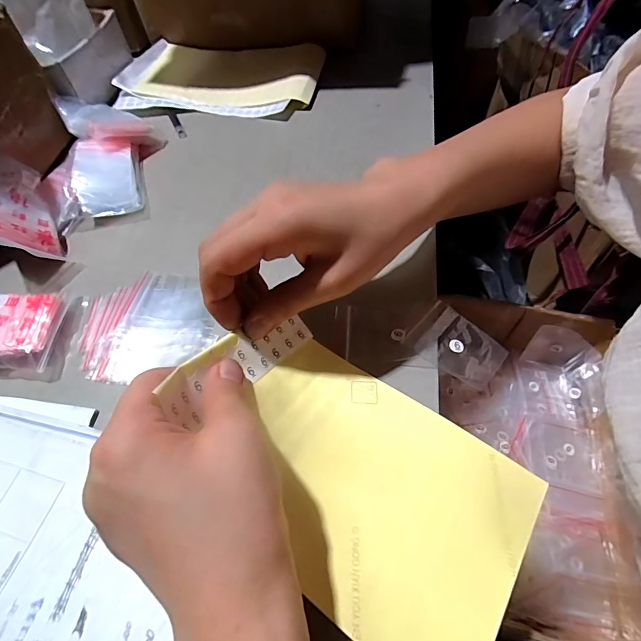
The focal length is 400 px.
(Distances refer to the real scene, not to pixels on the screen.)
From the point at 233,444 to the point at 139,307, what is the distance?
0.191 m

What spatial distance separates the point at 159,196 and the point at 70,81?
199 mm

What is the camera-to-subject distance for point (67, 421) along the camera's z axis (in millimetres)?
266

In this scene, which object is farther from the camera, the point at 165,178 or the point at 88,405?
the point at 165,178

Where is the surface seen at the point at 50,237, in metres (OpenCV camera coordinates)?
(-0.233, -0.072, 0.349)

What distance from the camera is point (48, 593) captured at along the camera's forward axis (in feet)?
0.682

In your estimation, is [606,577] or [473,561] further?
[606,577]

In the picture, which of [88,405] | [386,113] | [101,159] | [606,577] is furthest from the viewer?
[386,113]

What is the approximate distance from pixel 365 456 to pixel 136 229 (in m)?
0.294

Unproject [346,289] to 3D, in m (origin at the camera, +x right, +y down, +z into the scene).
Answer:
(0.015, -0.018, 0.231)

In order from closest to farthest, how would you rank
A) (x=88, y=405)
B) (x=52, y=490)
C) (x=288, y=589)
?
(x=288, y=589) → (x=52, y=490) → (x=88, y=405)

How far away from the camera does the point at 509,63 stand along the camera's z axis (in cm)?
72.1

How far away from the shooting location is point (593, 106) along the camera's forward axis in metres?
0.269

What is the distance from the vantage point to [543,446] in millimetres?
351

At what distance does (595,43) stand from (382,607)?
71.3 centimetres

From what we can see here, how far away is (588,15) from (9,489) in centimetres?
82.6

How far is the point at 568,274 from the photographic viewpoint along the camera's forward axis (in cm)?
67.6

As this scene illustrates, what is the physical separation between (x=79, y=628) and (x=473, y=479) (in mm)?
218

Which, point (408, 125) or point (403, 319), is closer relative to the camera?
point (403, 319)

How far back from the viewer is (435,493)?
0.228 metres

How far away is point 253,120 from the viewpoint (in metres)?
0.469

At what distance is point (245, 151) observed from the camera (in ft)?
1.421

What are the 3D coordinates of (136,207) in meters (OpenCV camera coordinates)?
(-0.175, -0.107, 0.383)
